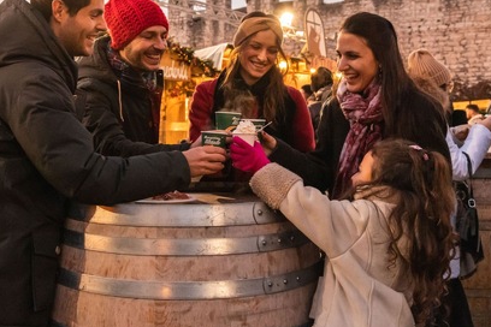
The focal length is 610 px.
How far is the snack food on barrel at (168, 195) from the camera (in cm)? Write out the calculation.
Endpoints: (151, 198), (189, 197)
Actual size ≈ 11.0 cm
Size in pixels = sqrt((189 - 151)^2 + (198 - 197)^2) = 38 px
Depth = focal length * actual size / size in pixels = 610 * 11.0 / 38 = 176.6 cm
